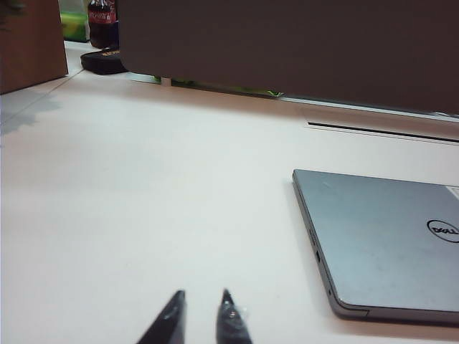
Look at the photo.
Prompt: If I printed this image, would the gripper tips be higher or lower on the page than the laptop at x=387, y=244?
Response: Lower.

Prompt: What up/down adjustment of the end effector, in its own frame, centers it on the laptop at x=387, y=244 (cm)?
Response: Down by 15.8 cm.

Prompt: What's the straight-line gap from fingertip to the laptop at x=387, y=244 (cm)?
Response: 31.0 cm.

